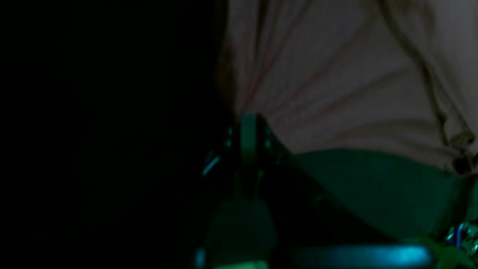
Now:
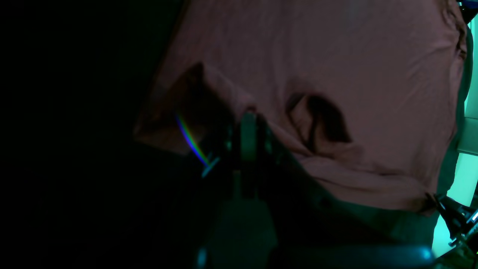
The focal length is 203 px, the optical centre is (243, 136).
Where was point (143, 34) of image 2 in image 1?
out of view
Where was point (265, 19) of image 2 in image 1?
out of view
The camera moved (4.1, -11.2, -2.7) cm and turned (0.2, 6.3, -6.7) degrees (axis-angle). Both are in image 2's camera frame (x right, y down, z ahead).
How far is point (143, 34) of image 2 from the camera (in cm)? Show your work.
In image 1: out of view, so can't triangulate
Depth ≈ 12.1 cm
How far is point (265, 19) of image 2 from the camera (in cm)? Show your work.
In image 1: out of view, so can't triangulate
Depth ≈ 16.4 cm
